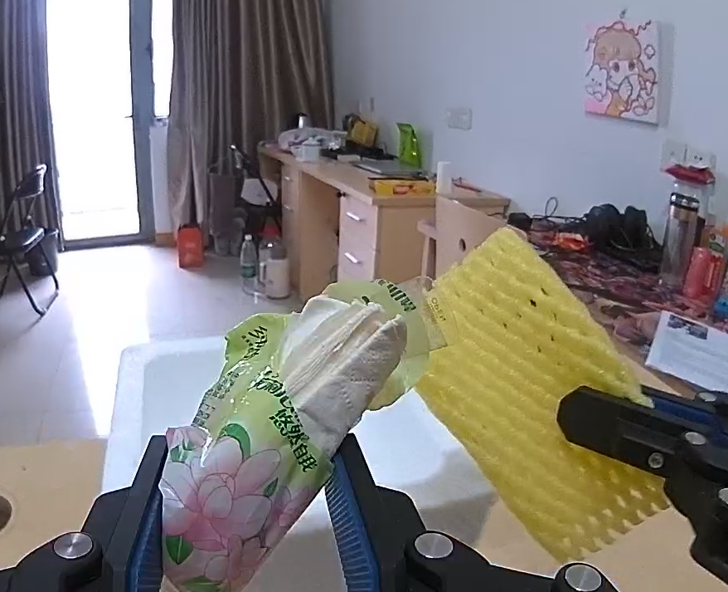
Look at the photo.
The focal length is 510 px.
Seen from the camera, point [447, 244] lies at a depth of 123.0 centimeters.
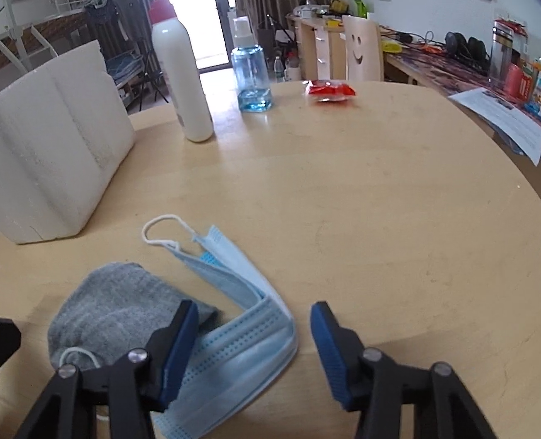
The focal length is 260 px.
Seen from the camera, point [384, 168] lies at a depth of 21.4 centimeters.
